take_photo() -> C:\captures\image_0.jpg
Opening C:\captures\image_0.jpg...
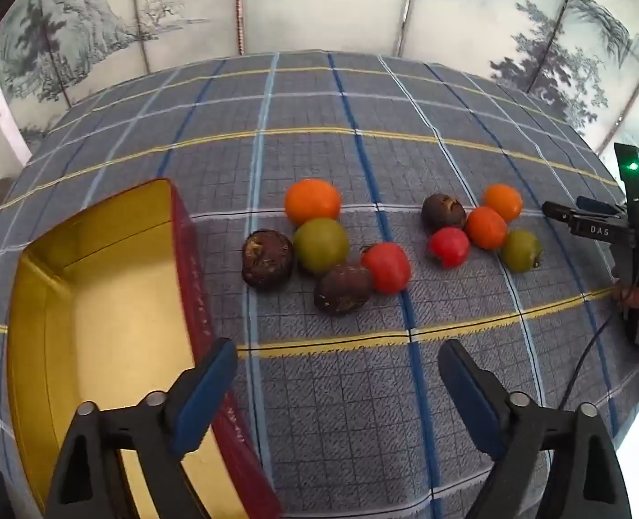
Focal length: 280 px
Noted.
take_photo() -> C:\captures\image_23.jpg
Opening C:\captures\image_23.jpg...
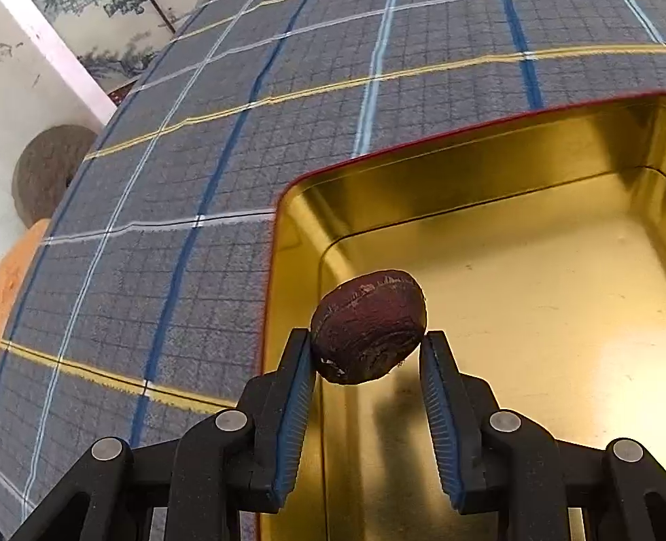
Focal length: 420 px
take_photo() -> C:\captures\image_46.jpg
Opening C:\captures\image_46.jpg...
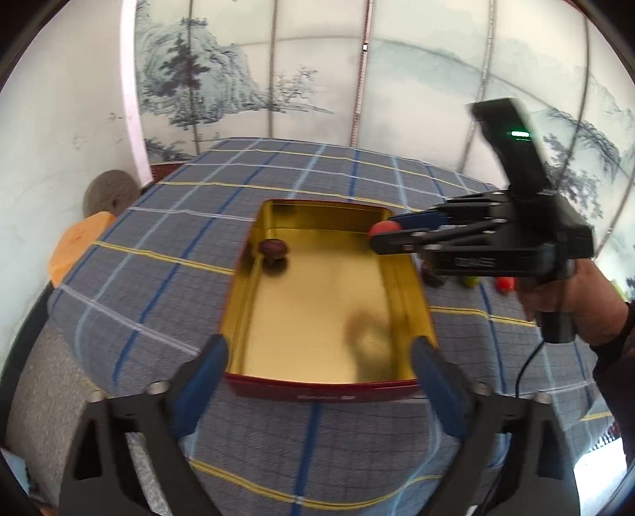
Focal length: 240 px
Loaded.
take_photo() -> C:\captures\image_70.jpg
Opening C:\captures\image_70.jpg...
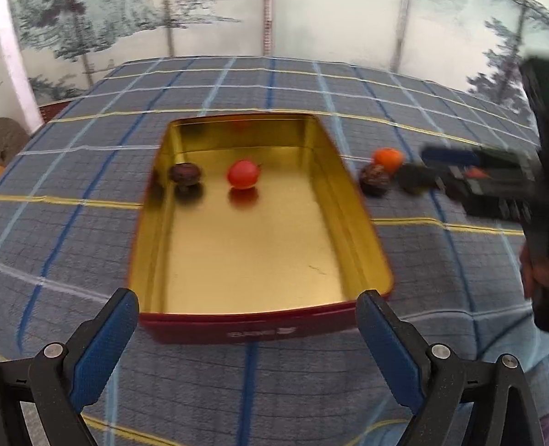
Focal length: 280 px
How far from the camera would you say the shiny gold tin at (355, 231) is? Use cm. 23.7
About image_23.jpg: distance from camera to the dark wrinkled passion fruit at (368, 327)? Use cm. 10.6
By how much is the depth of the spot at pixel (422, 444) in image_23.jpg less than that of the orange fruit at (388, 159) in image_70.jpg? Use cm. 15.8
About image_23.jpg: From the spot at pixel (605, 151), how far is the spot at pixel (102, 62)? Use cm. 167.3
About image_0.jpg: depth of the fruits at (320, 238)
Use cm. 17.4
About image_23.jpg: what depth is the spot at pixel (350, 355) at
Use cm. 10.8
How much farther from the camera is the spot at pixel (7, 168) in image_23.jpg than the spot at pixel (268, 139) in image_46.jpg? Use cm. 46.4
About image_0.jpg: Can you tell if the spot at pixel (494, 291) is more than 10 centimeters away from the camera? yes
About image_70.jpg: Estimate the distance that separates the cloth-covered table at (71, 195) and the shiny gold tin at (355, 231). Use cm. 31.4
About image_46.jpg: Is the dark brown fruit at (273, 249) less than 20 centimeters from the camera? no
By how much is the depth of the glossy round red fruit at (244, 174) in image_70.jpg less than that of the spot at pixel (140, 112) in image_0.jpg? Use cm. 5.5
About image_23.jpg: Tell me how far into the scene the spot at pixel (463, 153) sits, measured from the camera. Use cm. 15.2
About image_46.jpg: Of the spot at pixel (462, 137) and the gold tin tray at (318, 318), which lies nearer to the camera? gold tin tray at (318, 318)
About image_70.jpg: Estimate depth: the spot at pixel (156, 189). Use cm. 23.8
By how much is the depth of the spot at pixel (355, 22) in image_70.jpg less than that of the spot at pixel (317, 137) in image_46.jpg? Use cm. 22.7
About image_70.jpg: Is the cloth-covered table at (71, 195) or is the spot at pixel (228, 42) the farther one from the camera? spot at pixel (228, 42)
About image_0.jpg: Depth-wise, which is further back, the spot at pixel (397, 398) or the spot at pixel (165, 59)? spot at pixel (165, 59)
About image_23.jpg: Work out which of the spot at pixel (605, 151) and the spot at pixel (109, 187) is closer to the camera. spot at pixel (605, 151)
